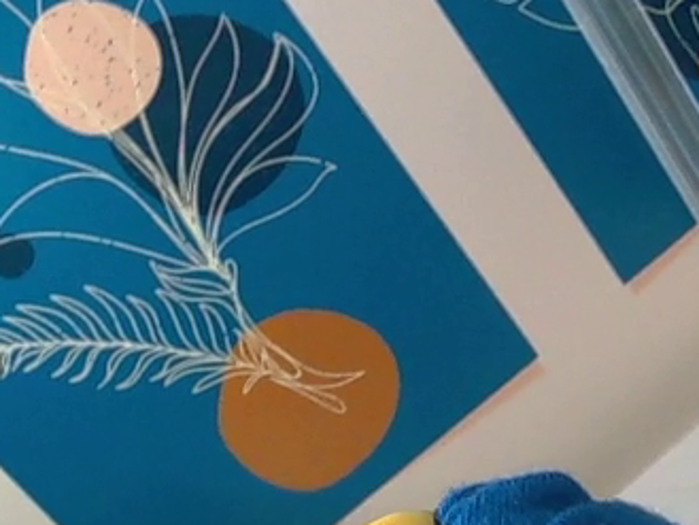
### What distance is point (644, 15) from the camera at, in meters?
0.711 meters

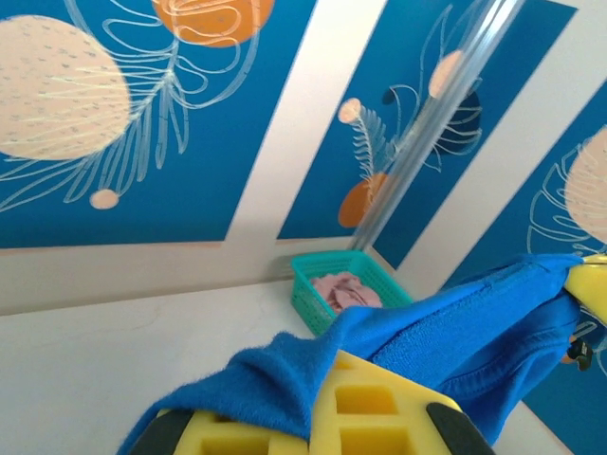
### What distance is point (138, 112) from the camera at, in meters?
0.493 meters

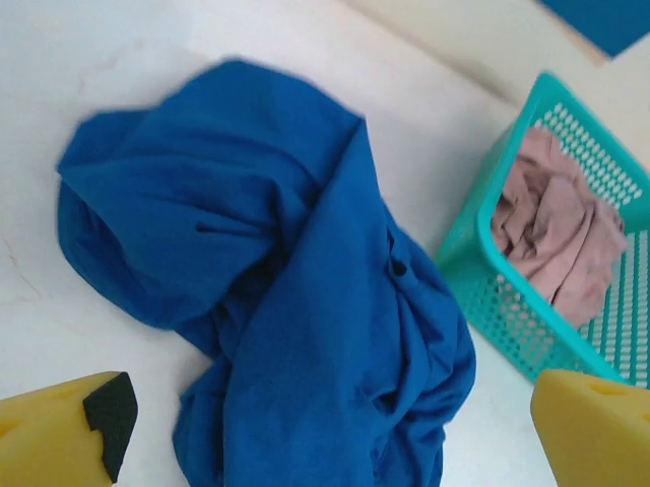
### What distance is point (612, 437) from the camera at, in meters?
0.069 meters

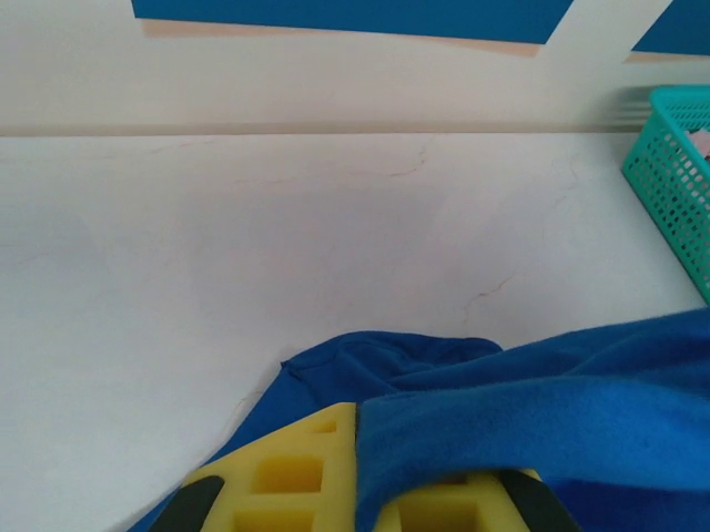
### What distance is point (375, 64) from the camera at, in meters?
0.455 meters

